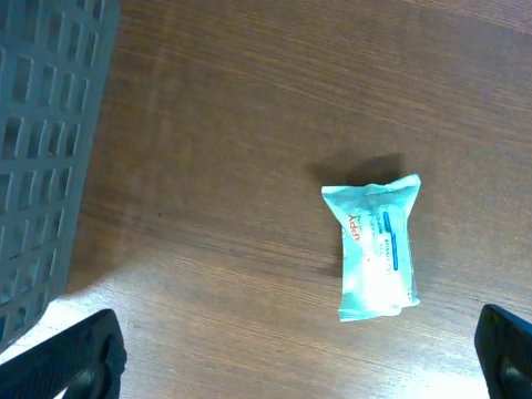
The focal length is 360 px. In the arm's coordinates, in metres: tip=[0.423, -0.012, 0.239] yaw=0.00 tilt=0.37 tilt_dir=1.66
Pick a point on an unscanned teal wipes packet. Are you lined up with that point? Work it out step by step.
Unscanned teal wipes packet: at (378, 246)
Spot straight below the gripper: (309, 213)
Error right in the picture ≈ 0.060 m
Error up in the picture ≈ -0.024 m
Picture right, in the arm's axes = (cos(yaw), sin(yaw)) = (cos(0.00), sin(0.00)) = (1.000, 0.000)
Picture up, in the arm's axes = (-sin(yaw), cos(yaw)) = (0.000, 1.000)
Move = error right * picture right + error up * picture up = 0.060 * (1.000, 0.000) + (-0.024) * (0.000, 1.000) = (0.060, -0.024) m
Target = tip + move = (0.423, -0.012) + (0.060, -0.024) = (0.483, -0.036) m
Length of the move = sqrt(0.060^2 + (-0.024)^2) = 0.065 m
Lined up (within 0.02 m)? 0.065 >= 0.02, so no
